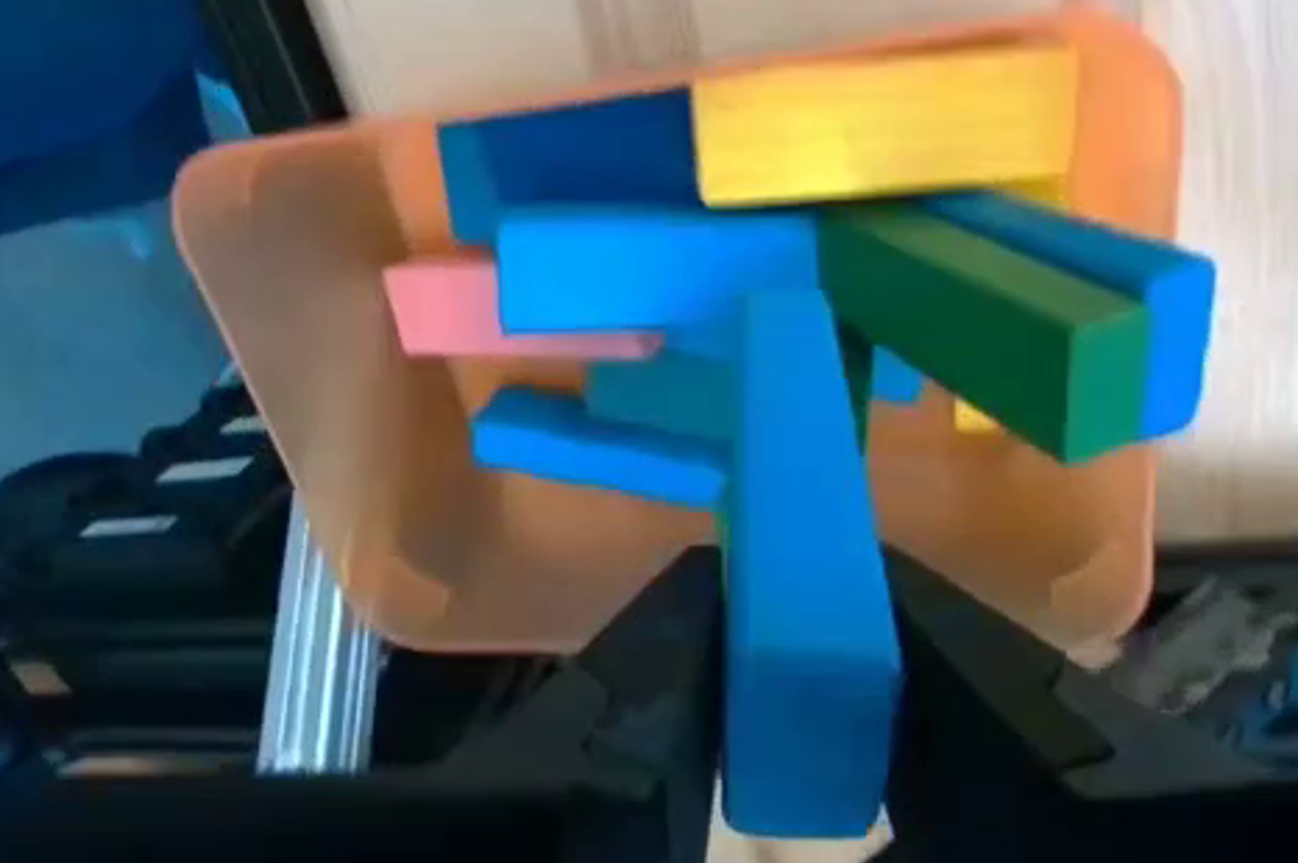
The physical length of the yellow block seen at 948,118 comes to roughly 6.8 cm.
The green block seen at 1023,335 lies at roughly 13.7 cm from the camera.
For the yellow block seen at 948,118, the width is 2.3 cm.
